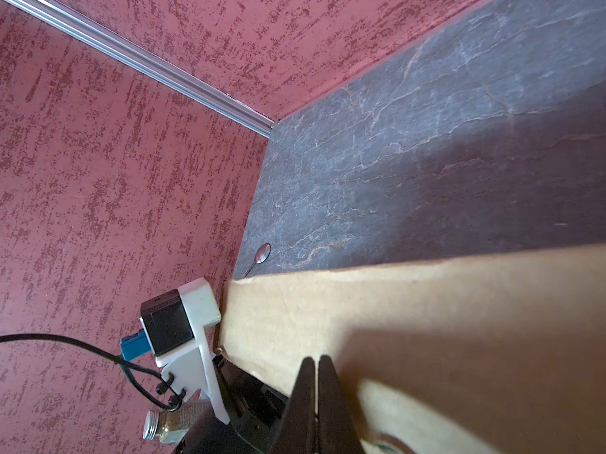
Input: Tell me the distance between the camera and the spot at (431,231). Tell me briefly.
Output: 0.247 metres.
Input: 0.24 metres: is the spot at (105,19) farther than that from the camera? (Y/N)
Output: Y
Input: Out of the spot at (274,16) and the spot at (385,236), which one is the farther away? Tell me briefly.
Output: The spot at (274,16) is the farther one.
Input: Of the spot at (104,204) and the spot at (548,71), which has the smaller depth? Tell me briefly.
Output: The spot at (548,71), by the look of it.
Input: How far away does the spot at (376,56) sit from the point where this was shot? Tell me briefly.
Output: Looks like 0.395 metres.
Input: Work out how far the spot at (431,231) is from the spot at (376,56). Tell me briefly.
Output: 0.289 metres or so.
Input: Length of the straight line joining the spot at (548,71) and the spot at (385,236)? Tell me briefly.
Output: Approximately 0.184 metres.
Input: How far apart, point to point, are the spot at (104,204) and the spot at (274,16)? Tell me briefly.
Output: Just about 0.484 metres.
